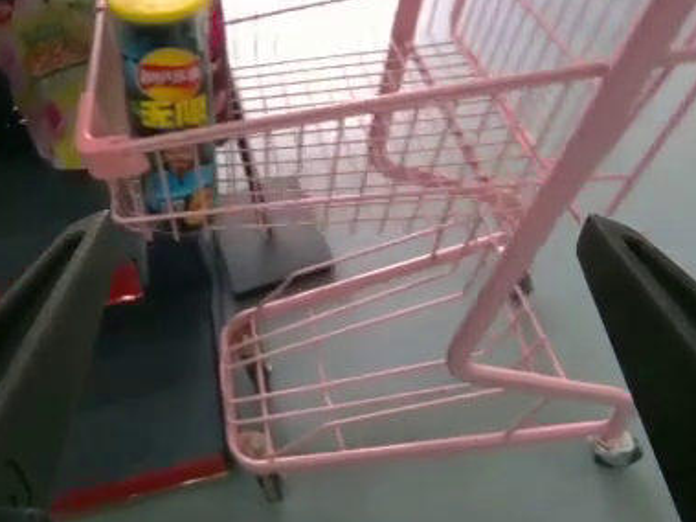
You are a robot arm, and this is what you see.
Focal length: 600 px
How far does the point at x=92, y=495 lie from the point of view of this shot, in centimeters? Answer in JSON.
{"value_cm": 88.5}

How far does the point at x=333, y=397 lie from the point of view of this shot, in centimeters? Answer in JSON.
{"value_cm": 105.1}

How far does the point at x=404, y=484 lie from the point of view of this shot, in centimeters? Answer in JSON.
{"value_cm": 98.8}

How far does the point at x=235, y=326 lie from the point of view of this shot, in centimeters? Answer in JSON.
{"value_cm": 102.7}

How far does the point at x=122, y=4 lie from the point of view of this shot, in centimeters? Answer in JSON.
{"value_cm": 36.1}

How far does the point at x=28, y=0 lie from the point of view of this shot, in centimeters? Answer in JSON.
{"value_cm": 64.1}

